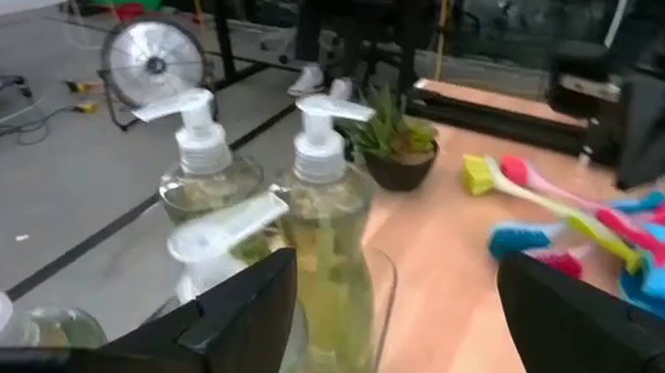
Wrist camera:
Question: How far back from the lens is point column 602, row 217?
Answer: Roughly 46.3 centimetres.

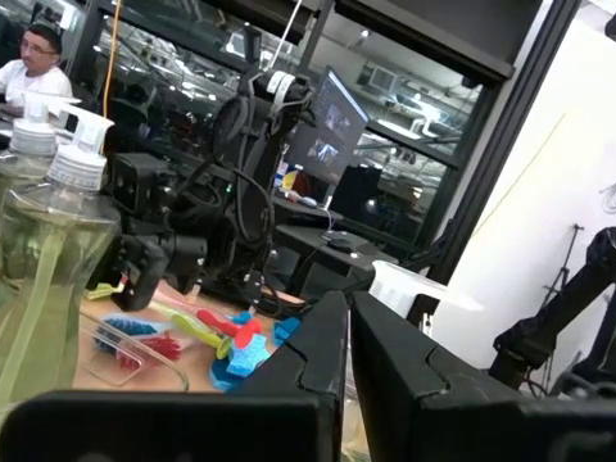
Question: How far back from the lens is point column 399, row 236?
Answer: Roughly 319.1 centimetres.

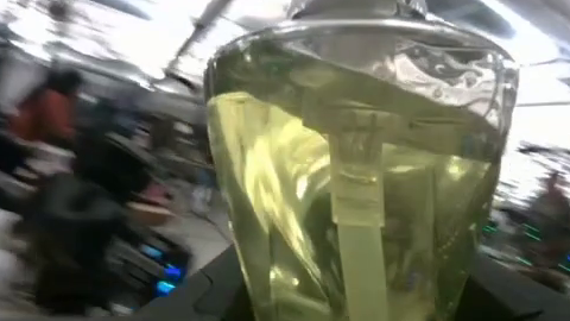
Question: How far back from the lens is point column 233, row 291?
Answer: Roughly 6.7 centimetres.

